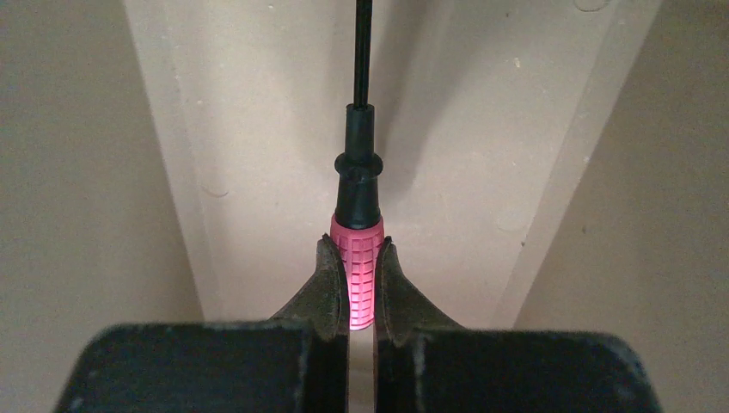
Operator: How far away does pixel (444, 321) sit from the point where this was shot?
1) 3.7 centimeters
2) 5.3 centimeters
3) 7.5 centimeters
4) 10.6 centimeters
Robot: 3
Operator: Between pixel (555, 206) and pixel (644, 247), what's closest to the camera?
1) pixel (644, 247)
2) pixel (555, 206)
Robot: 1
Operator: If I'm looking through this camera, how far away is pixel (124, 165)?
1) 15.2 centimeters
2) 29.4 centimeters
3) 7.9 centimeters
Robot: 1
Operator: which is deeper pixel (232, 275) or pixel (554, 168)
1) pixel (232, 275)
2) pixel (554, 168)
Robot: 1
